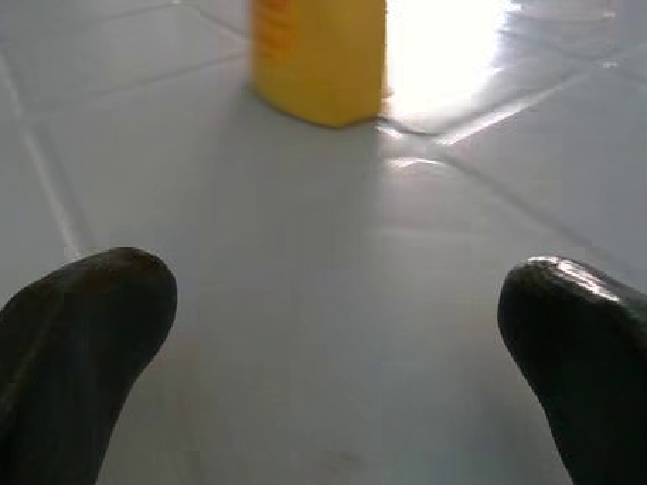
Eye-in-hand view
[request] What's the depth of the yellow bottle near (319, 6) in this frame?
[reply] 0.179 m
[request] What's the distance to the surface at (77, 181) from the camera position?
[reply] 0.179 m
[request] Need depth of the surface at (643, 335) from the camera.
[reply] 0.071 m
[request] At what distance from the camera does the surface at (418, 456) appear?
[reply] 0.102 m
[request] From where this photo was taken, how far away is the surface at (273, 255)?
[reply] 0.149 m
[request] Please report the distance between the lens and the surface at (540, 395).
[reply] 0.091 m
[request] Compared with the surface at (378, 255), is the surface at (425, 140) closer to the camera? Write 1 for yes and 0 for no.
[reply] 0
